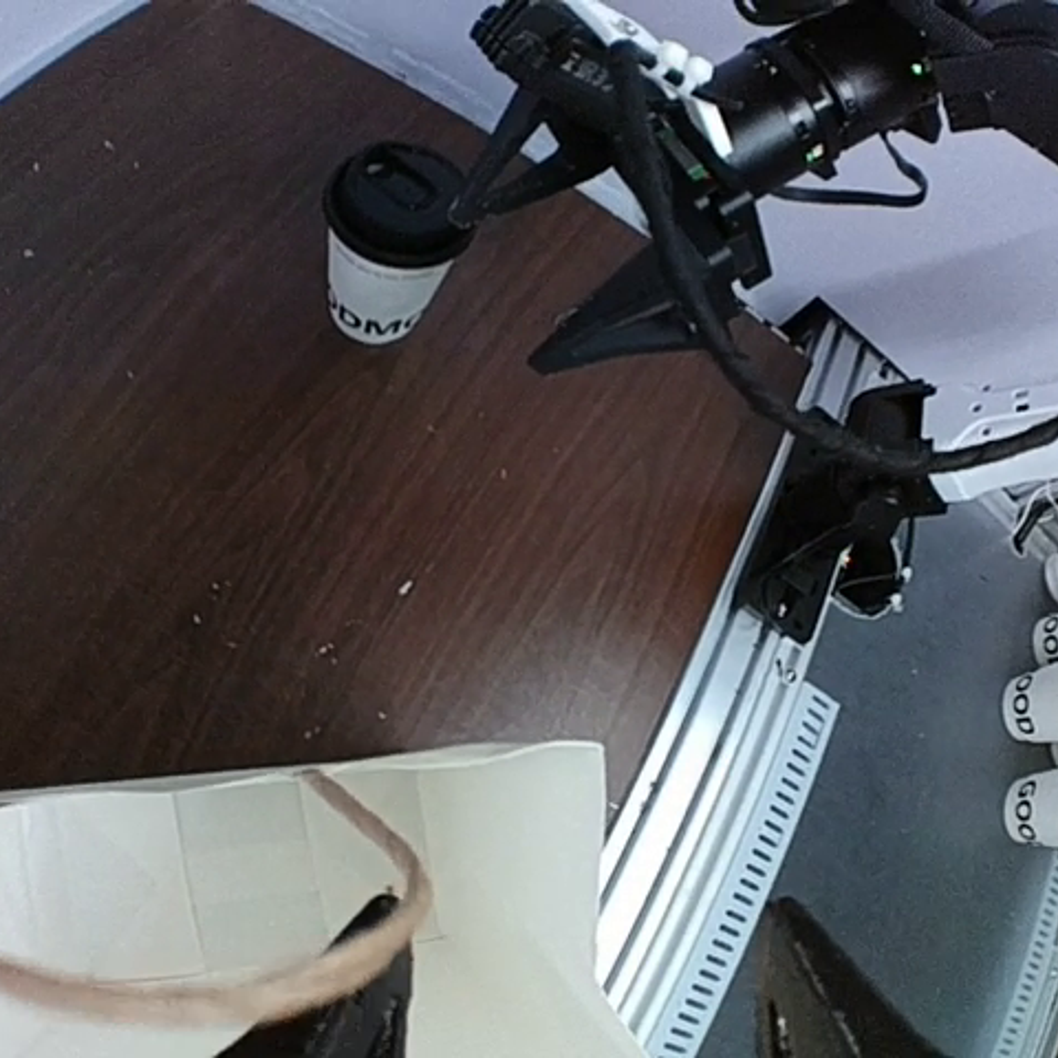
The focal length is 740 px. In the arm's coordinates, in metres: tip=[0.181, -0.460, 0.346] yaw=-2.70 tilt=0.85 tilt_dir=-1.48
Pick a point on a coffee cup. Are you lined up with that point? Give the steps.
Coffee cup: at (393, 241)
Spot straight below the gripper: (368, 840)
Offset right in the picture ≈ -0.030 m (measured parallel to the ground, though from here the point appears right of the landing spot)
Offset up in the picture ≈ 0.296 m
Picture right, in the arm's axes = (cos(yaw), sin(yaw)) = (cos(-2.70), sin(-2.70)) = (-0.904, -0.427)
Picture up, in the arm's axes = (-sin(yaw), cos(yaw)) = (0.427, -0.904)
Move = offset right × picture right + offset up × picture up = -0.030 × (-0.904, -0.427) + 0.296 × (0.427, -0.904) = (0.154, -0.255) m
Goal = tip + move = (0.181, -0.460) + (0.154, -0.255) = (0.335, -0.715) m
Length of the move = √(0.154² + (-0.255)²) = 0.298 m
Lined up (within 0.02 m)? 0.298 ≥ 0.02, so no
